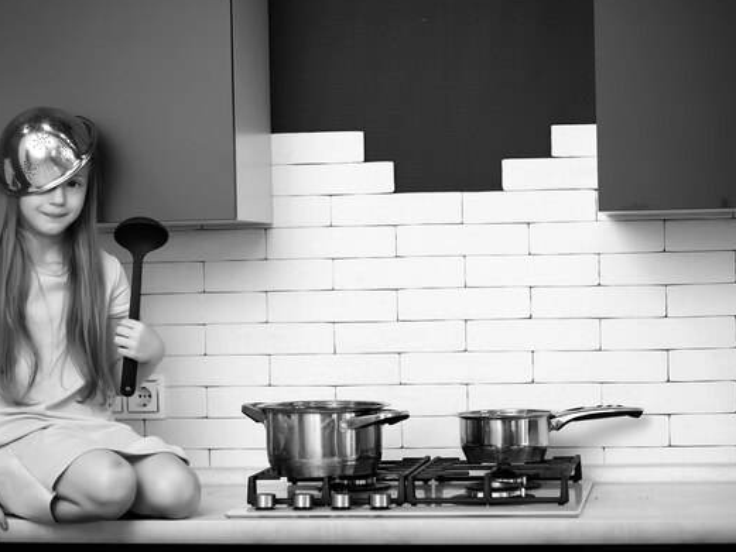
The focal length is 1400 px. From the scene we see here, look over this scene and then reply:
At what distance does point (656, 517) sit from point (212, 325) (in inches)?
47.3

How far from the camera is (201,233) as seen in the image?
3.30 meters

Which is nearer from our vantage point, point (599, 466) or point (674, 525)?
point (674, 525)

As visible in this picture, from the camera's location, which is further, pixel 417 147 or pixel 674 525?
pixel 417 147

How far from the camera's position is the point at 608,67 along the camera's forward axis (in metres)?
2.81

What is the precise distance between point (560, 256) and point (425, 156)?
385 mm

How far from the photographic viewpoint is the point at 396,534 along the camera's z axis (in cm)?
255

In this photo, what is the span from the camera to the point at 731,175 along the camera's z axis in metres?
2.77

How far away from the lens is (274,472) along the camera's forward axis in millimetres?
2826

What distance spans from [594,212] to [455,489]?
0.75 metres

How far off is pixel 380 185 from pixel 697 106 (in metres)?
0.79

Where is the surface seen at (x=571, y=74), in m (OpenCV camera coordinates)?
(0.46, -0.46, 3.20)

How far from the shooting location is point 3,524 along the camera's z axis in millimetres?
2644

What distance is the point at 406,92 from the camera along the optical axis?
10.6ft

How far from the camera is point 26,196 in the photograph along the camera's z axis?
280 centimetres

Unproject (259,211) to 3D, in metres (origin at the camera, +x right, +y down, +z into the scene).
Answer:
(-0.24, -0.15, 3.12)

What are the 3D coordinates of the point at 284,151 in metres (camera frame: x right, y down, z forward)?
(-0.19, -0.29, 3.26)

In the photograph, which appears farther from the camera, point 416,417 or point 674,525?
point 416,417

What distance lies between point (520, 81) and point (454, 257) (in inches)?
17.0

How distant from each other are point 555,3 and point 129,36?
3.23ft

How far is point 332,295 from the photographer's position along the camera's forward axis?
3265 mm
